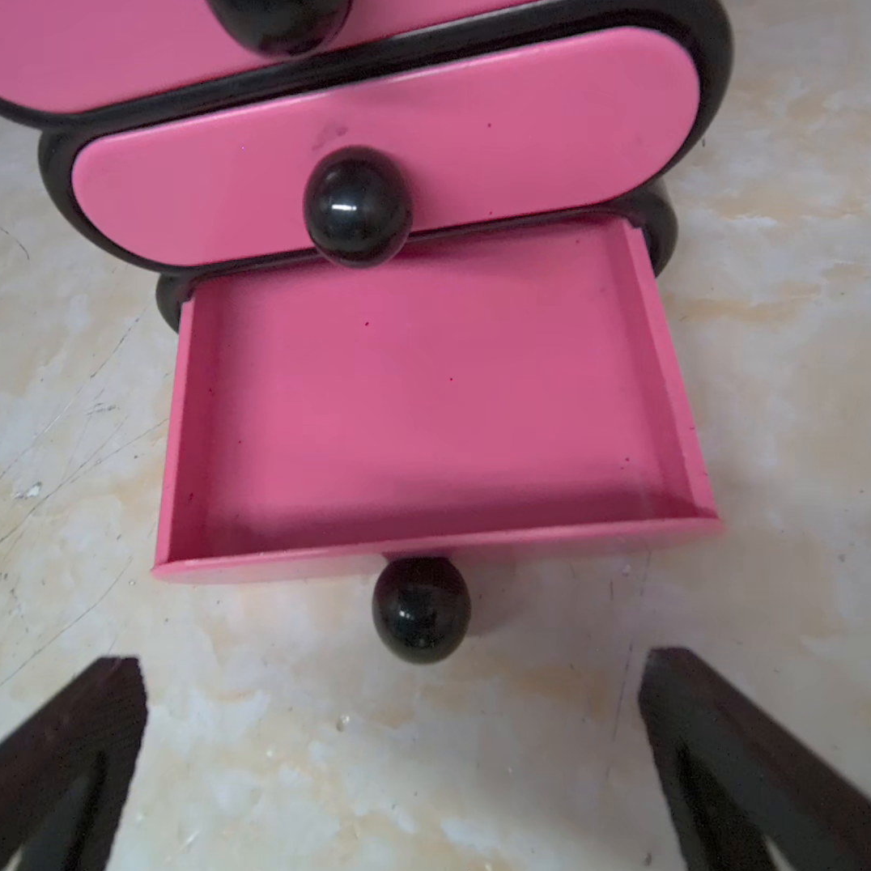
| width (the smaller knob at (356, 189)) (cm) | 3 |
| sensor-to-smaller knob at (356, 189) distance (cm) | 15 |
